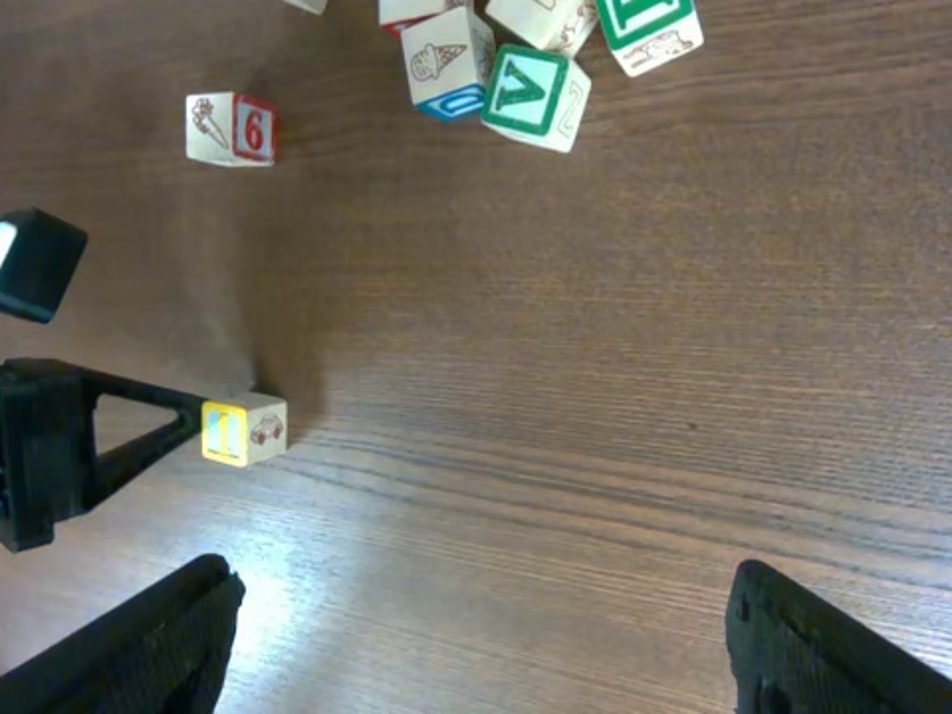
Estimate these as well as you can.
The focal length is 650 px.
axial distance tip to the green block located at [530, 70] (m) = 0.19
side shift to align with the green block located at [530, 70] (m; positive means right) = +0.02
the green block located at [530, 70] vertical alignment error from the gripper axis, hand camera (m; use signs: + is down) = -0.07
